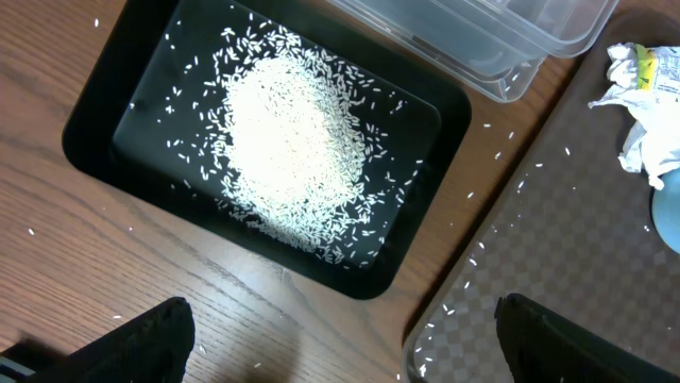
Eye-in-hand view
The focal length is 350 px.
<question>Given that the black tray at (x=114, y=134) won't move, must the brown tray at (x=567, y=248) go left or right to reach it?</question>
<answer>left</answer>
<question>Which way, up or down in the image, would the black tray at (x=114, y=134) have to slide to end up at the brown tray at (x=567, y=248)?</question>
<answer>down</answer>
